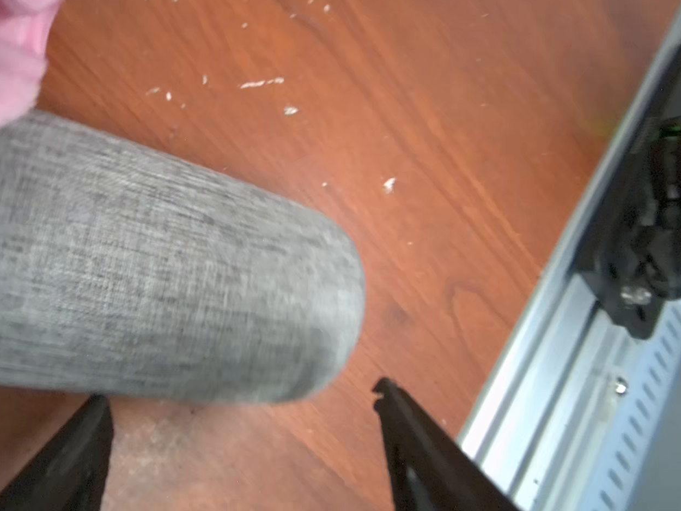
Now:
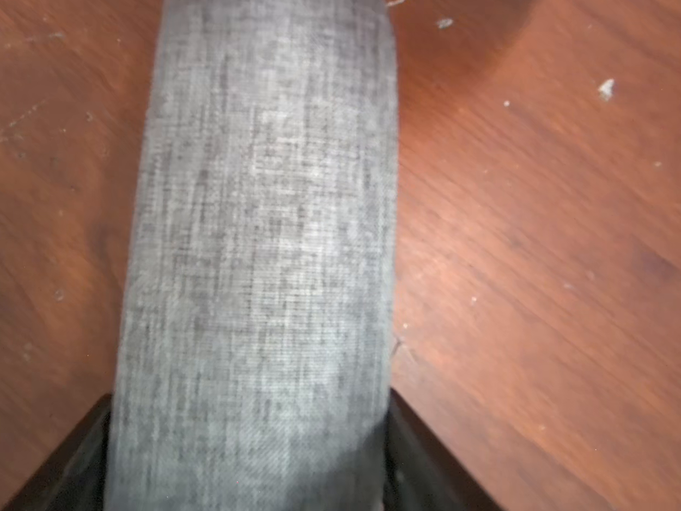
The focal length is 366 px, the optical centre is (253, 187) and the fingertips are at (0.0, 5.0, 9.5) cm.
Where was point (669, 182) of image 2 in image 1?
[414, 256]
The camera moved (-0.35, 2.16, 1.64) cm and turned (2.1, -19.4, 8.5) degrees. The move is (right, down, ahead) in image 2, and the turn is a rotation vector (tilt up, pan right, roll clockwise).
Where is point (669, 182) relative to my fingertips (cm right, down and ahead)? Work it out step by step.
Same point in image 1: (414, 256)
Lens distortion: small, but non-square pixels can throw off triangulation
Depth ≈ 11.6 cm
Right of the camera = (x - centre x) × depth / focal length = (669 - 253) × 11.6 / 366 = 13.2 cm
Down from the camera = (y - centre y) × depth / focal length = (182 - 187) × 11.6 / 366 = -0.2 cm
From the fingertips = (right, down, depth) - fingertips = (13.2, -0.2, 11.6) - (0.0, 5.0, 9.5) = (13.2, -5.2, 2.1) cm
Would closing now pinch that exact spot? no
